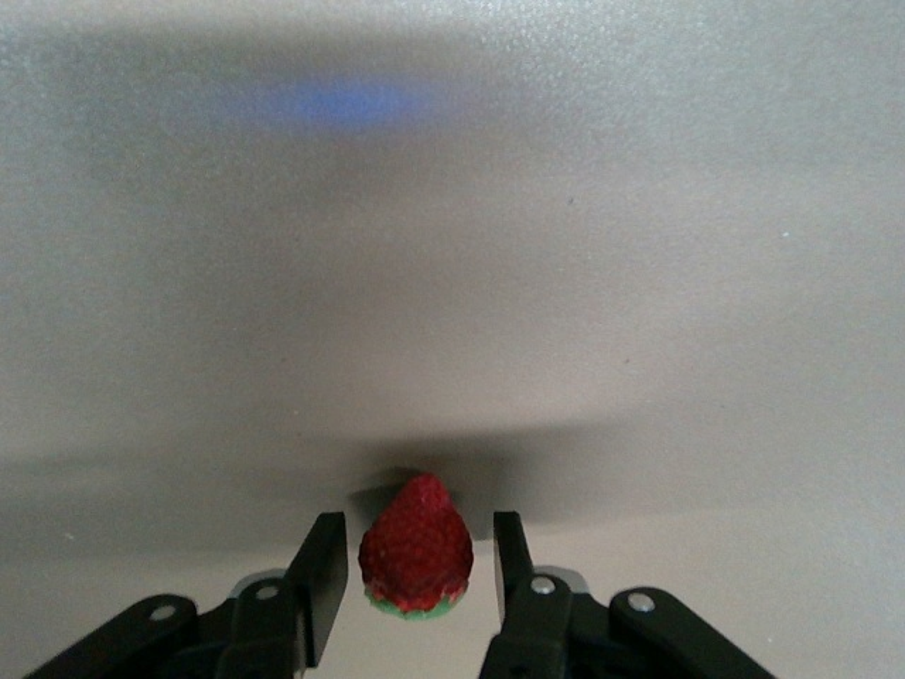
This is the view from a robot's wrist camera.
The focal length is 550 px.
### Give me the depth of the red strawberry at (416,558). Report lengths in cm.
14.3 centimeters

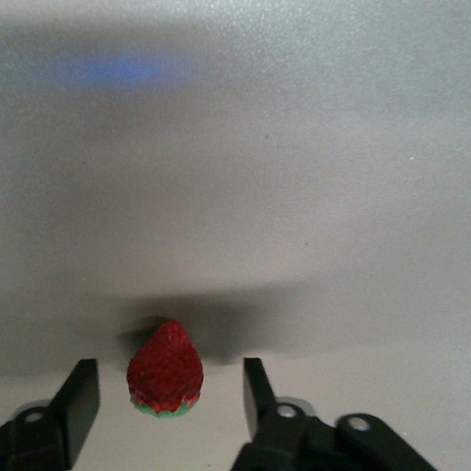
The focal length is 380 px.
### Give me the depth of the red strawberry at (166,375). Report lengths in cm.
14.8 centimeters

